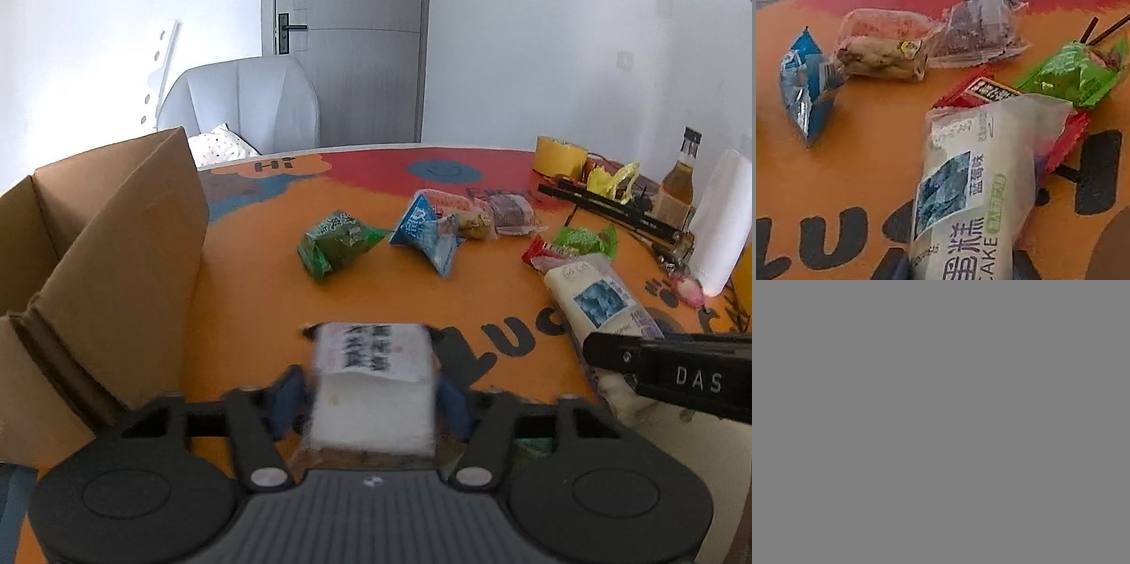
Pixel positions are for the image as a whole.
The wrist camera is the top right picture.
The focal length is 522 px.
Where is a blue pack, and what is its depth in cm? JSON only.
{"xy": [807, 88], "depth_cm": 24.8}
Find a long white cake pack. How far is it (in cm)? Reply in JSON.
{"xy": [967, 193], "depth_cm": 14.2}
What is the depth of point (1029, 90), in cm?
23.3
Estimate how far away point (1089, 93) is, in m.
0.215
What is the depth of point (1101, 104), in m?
0.244
